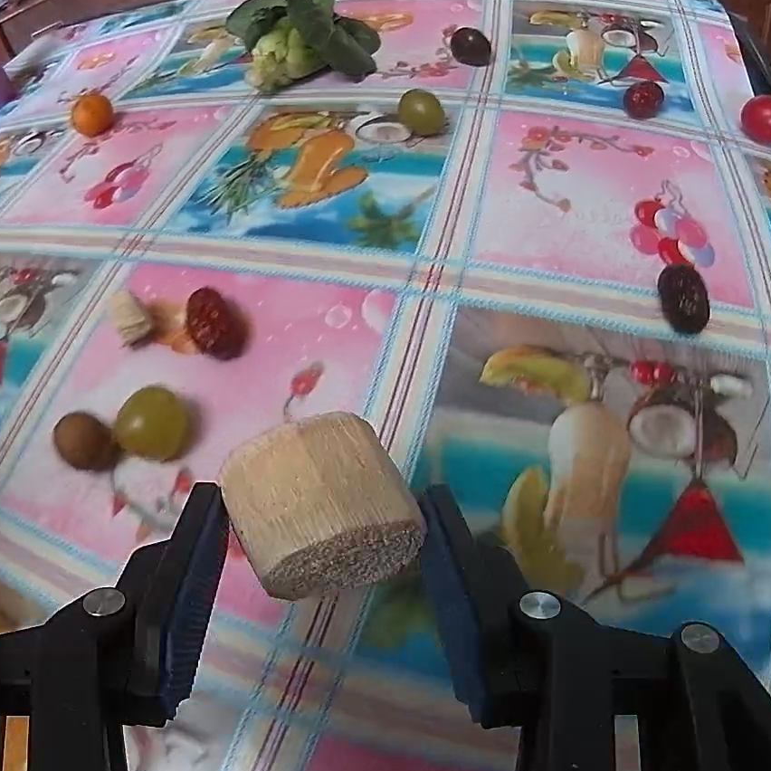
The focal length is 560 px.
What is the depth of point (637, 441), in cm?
15.1
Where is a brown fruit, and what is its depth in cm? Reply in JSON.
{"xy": [216, 327], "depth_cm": 19.6}
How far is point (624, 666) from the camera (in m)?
0.062
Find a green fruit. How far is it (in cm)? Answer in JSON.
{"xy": [150, 425], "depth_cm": 17.0}
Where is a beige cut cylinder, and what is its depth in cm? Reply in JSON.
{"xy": [321, 507], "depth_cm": 10.1}
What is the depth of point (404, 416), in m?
0.175
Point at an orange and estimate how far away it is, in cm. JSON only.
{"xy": [90, 114], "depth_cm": 34.0}
